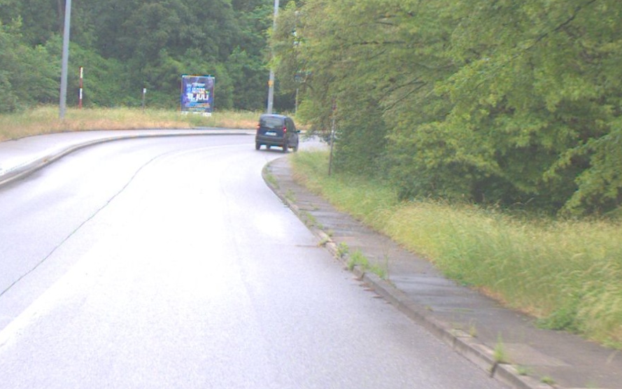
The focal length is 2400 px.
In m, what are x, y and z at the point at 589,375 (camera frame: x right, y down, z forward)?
(1.99, 1.29, 17.24)

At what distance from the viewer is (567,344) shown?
2067cm

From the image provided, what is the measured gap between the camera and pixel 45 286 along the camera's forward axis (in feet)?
91.5

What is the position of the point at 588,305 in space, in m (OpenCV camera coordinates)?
(2.69, 1.07, 23.32)

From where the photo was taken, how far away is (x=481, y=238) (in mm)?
33544

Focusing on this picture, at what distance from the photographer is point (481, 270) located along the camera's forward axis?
33.1 meters

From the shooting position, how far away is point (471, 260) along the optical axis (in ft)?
112

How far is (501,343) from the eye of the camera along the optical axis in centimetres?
2035

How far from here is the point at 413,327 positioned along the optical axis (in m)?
23.8

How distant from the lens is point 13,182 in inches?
2343

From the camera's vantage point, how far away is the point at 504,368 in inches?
736
